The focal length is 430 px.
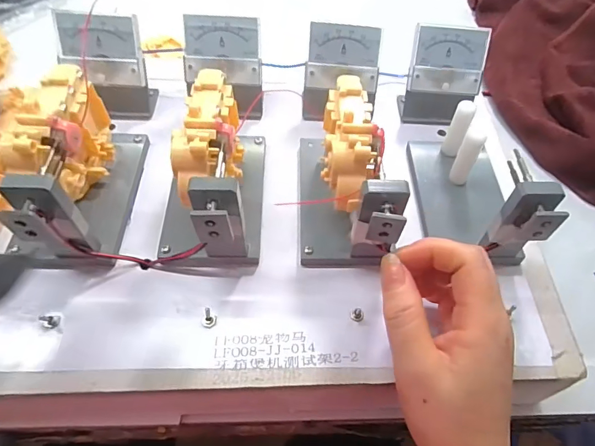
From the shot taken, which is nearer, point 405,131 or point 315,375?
point 315,375

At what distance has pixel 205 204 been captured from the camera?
0.247 m

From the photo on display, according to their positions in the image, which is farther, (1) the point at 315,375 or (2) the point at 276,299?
(2) the point at 276,299

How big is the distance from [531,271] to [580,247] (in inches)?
5.67

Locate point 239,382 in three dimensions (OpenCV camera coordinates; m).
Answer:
(-0.034, 0.097, 0.264)

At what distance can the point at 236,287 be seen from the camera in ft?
0.983

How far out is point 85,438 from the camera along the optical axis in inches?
12.72

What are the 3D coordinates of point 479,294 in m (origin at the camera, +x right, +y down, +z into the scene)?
(0.094, 0.037, 0.215)

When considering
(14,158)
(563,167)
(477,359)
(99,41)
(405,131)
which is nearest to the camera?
(477,359)

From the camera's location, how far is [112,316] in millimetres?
291

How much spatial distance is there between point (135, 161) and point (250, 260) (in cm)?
12.8

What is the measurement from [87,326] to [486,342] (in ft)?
0.794

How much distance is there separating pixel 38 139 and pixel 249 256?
0.145 m

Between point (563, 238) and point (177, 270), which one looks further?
point (563, 238)

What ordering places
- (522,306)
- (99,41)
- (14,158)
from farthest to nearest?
(99,41), (522,306), (14,158)

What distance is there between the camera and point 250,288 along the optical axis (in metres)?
0.299

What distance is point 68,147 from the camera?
10.95 inches

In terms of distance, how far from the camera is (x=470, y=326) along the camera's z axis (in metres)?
0.214

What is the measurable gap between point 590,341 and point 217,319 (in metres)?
0.318

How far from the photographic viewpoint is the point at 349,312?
0.290 m

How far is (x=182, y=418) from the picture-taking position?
31.8 cm

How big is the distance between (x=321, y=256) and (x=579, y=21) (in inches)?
22.70

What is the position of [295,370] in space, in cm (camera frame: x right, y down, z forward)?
(-0.1, 9.2, 26.8)
